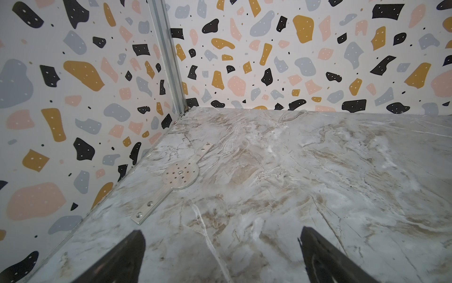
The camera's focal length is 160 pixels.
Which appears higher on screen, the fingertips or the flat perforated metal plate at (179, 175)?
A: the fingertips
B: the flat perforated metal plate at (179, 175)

B

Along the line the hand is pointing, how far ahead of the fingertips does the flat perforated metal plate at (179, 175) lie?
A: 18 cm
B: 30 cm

A

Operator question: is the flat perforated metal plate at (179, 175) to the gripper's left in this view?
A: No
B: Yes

B

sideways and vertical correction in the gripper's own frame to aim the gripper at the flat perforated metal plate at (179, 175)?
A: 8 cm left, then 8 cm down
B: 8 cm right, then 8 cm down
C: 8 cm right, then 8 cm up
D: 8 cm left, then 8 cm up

A

